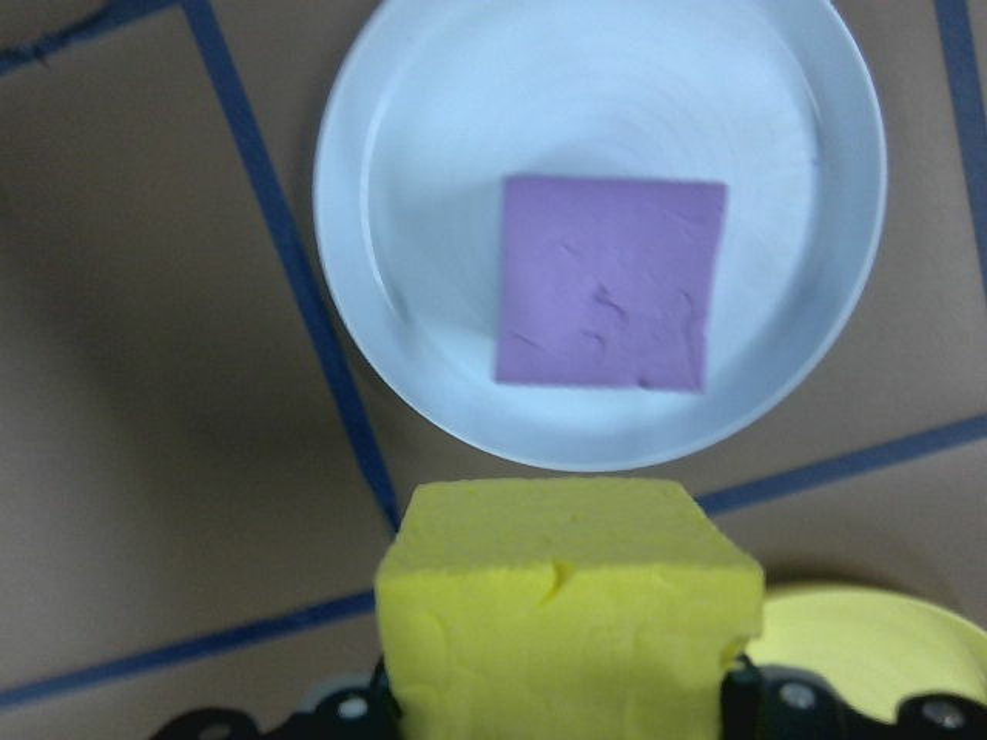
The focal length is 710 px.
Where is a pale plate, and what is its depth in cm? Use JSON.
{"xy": [457, 96], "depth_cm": 24.4}
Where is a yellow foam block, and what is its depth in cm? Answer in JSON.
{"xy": [571, 608], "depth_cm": 11.5}
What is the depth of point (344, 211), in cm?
25.2
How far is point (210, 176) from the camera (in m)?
0.256
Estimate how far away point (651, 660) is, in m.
0.116
